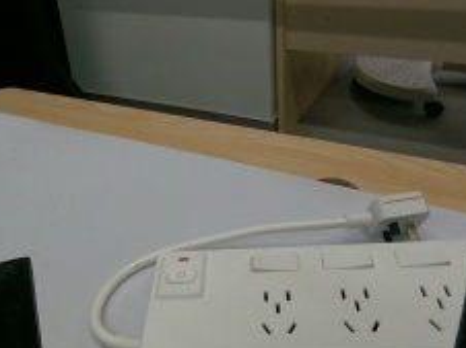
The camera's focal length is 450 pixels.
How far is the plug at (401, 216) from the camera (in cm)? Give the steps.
Real size ≈ 3.7 cm
Edges: (373, 219), (428, 215)
Apparent size = √((428 − 373)² + (219 − 215)²) = 55 px
Depth = focal length × real size / apparent size = 450 × 3.7 / 55 = 30.3 cm
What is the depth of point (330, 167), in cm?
43.0
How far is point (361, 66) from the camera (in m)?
1.78
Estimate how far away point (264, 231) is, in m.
0.31
